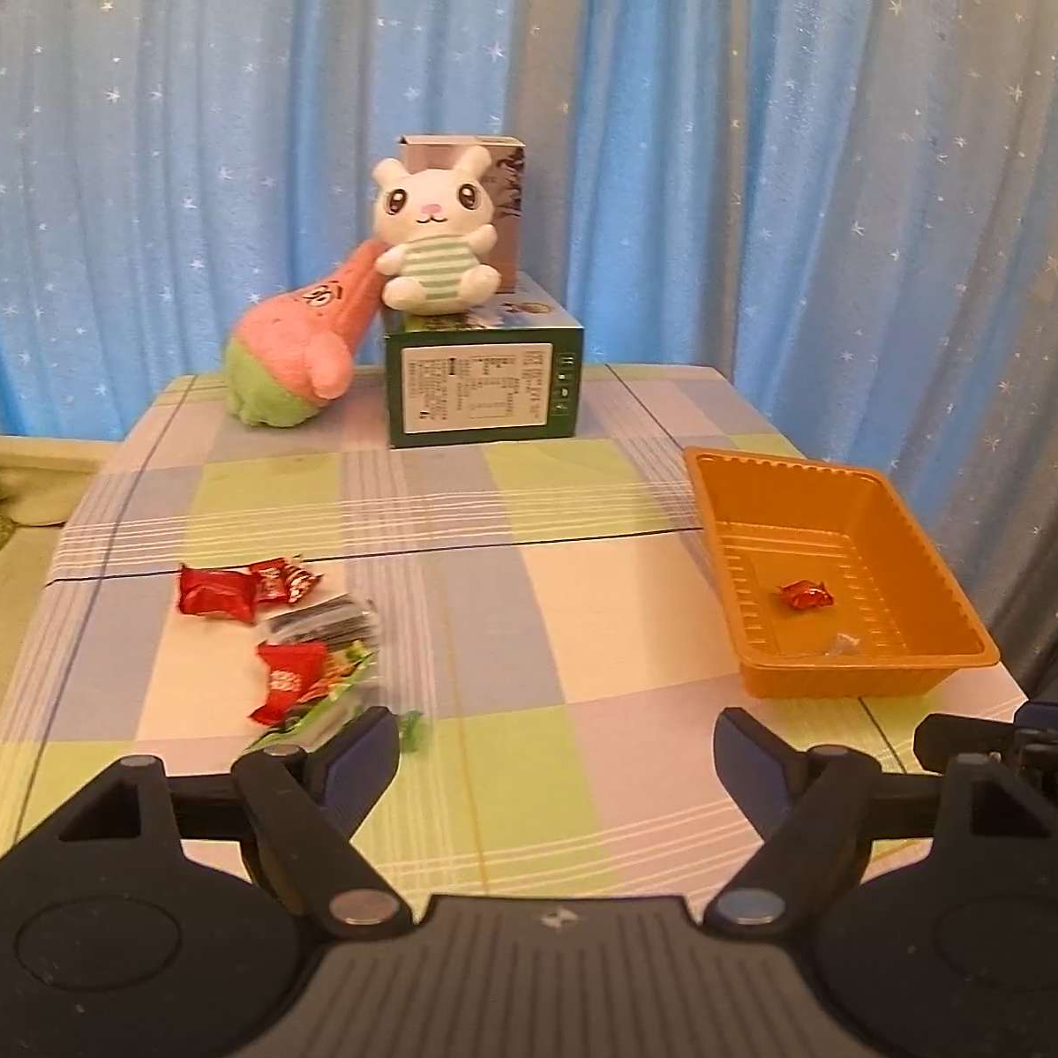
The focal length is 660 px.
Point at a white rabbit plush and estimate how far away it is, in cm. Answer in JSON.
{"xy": [435, 217], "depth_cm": 58.6}
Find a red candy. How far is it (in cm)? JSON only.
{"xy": [205, 591], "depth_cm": 43.8}
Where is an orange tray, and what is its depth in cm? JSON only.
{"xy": [778, 520], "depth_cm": 62.0}
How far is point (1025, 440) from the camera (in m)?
1.011
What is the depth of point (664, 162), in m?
0.842
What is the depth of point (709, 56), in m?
0.693
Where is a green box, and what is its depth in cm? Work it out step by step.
Pixel: (494, 372)
Opposite edges: (385, 366), (582, 353)
Apparent span = sqrt((582 - 385)^2 + (366 - 353)^2) = 197 px
True span ≈ 20.3 cm
Distance from the camera = focal length * true span / apparent span = 660 * 20.3 / 197 = 68.0 cm
